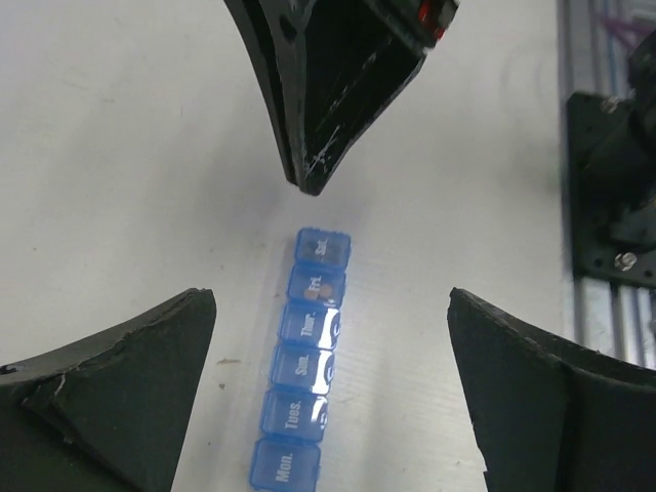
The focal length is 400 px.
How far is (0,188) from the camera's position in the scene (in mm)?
319

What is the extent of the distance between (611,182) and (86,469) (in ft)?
1.270

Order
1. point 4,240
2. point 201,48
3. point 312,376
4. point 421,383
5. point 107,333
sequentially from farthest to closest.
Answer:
point 201,48 > point 4,240 > point 421,383 > point 312,376 > point 107,333

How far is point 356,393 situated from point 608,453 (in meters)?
0.220

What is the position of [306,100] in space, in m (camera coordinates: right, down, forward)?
(-0.009, -0.061, 0.165)

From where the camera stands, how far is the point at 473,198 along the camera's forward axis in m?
0.341

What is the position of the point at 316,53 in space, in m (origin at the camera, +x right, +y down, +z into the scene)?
(-0.005, -0.078, 0.158)

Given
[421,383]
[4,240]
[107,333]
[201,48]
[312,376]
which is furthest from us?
[201,48]

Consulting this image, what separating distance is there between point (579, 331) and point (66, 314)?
14.84 inches

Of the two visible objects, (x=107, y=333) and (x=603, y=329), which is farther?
(x=603, y=329)

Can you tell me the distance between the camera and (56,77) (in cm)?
37.0

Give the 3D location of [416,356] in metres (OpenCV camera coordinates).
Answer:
(0.062, 0.075, 0.284)

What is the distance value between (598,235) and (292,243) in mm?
250

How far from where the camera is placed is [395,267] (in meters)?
0.311

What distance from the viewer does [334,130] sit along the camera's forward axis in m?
0.179

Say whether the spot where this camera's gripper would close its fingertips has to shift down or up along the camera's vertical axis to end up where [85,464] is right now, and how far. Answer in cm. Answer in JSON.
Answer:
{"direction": "down", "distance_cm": 2.3}

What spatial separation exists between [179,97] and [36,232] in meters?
0.166

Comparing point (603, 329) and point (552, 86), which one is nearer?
point (603, 329)

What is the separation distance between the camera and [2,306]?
0.281 m

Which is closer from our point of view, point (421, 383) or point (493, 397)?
point (493, 397)

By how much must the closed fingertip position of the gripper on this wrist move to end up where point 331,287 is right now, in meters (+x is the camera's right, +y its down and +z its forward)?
(0.002, 0.008, 0.131)

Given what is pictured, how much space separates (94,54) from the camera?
1.258 ft

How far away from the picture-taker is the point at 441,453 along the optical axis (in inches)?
10.18

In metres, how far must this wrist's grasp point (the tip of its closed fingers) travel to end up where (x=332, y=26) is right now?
0.107

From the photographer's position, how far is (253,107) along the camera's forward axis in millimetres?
367

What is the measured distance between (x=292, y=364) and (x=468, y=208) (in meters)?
0.195

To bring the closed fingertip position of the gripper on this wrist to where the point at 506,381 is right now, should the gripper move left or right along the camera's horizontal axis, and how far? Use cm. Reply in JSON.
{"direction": "right", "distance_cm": 4.4}
